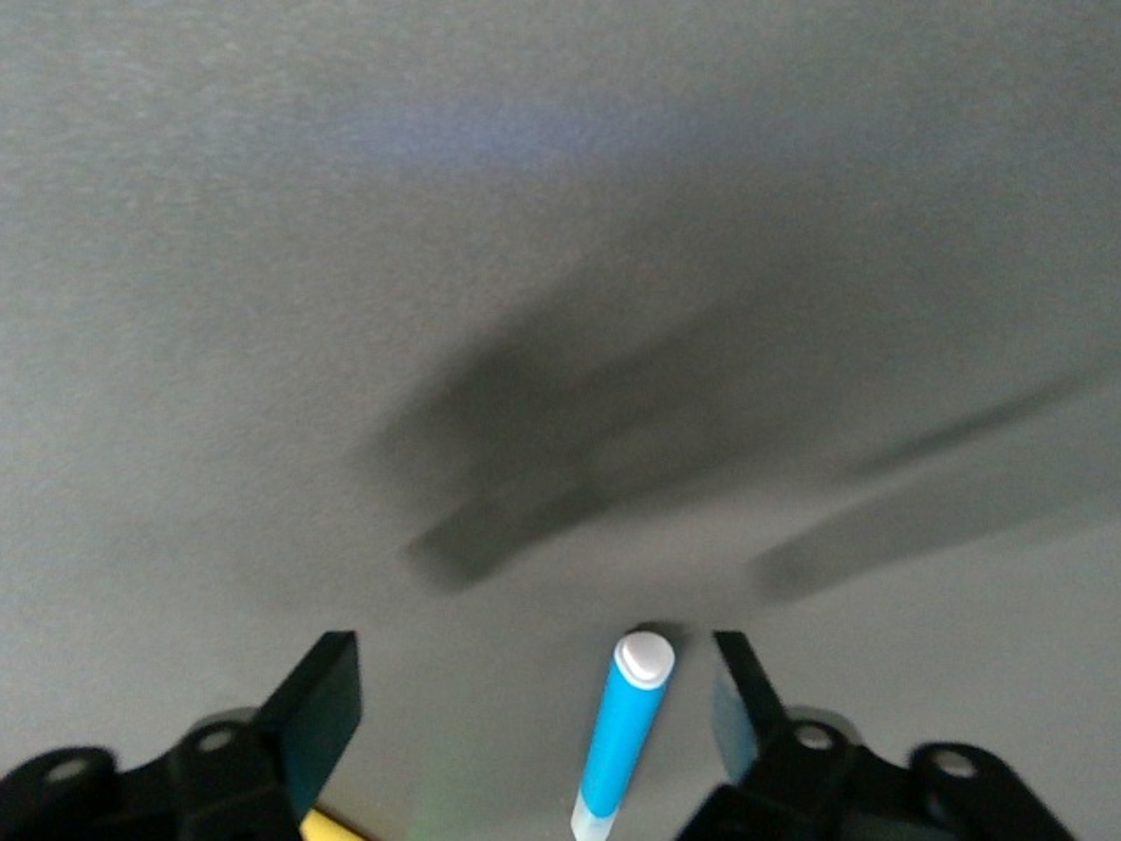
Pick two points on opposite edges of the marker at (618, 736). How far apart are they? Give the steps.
Real span ≈ 1.5 cm
Edges: (593, 729), (645, 744)
Span in pixels = √((645 - 593)² + (744 - 729)²) = 54 px
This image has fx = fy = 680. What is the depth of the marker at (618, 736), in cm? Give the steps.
Depth = focal length · real span / span in pixels = 680 · 1.5 / 54 = 18.9 cm
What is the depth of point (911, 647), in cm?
17.1
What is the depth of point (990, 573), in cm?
15.0
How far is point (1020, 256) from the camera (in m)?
0.10
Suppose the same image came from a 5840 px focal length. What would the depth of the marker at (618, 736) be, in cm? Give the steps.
Depth = focal length · real span / span in pixels = 5840 · 1.5 / 54 = 162.2 cm
